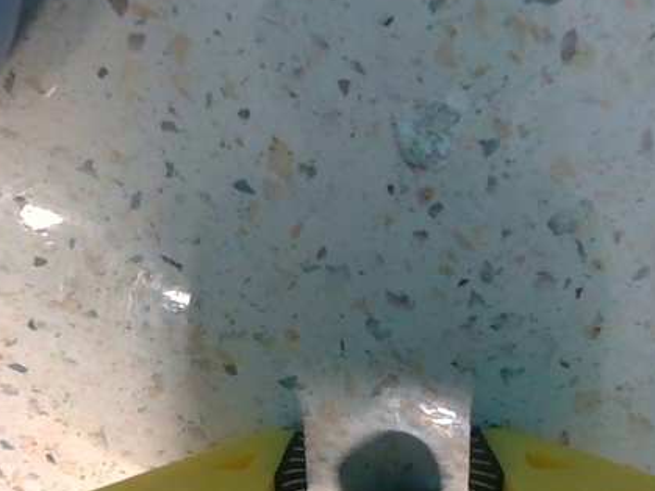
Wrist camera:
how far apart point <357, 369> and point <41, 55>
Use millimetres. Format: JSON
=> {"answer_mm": 58}
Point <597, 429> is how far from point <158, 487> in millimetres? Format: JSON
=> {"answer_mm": 61}
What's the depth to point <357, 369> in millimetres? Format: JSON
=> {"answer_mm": 88}
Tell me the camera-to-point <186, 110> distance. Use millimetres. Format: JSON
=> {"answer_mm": 78}
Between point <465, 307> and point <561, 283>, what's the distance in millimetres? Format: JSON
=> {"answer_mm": 13}
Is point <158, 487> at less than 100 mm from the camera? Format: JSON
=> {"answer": true}
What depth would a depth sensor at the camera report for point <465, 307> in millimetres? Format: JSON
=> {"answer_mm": 83}
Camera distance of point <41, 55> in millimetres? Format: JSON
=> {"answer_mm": 77}
